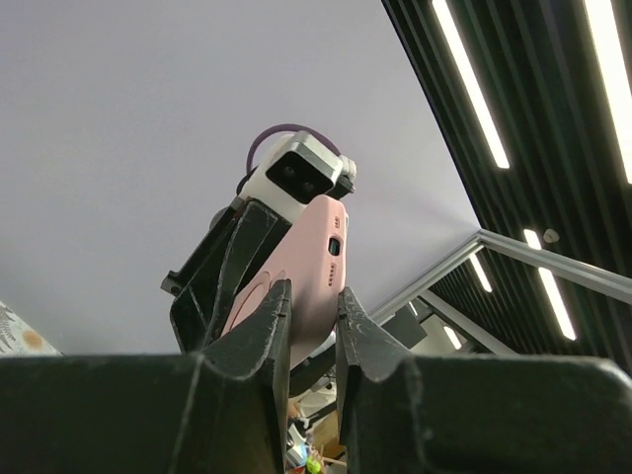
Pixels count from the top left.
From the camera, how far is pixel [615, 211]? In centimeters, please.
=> 210.6 cm
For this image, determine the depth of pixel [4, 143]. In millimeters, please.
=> 691 mm
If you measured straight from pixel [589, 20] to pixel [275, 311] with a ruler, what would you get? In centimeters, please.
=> 214.6 cm
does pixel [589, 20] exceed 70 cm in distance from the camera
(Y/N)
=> Y
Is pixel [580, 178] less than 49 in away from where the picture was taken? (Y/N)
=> N
